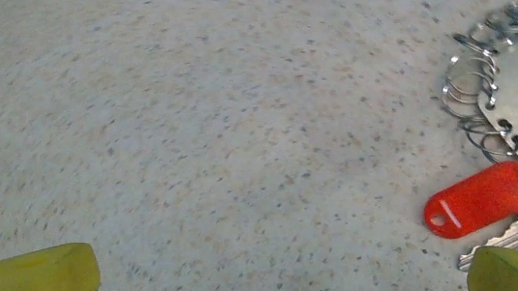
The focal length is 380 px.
The horizontal offset in the image from the tool tip to the red-headed key at [481, 197] is eight centimetres right.
The approach depth from the fingertips to the red-headed key at [481, 197] is about six centimetres.
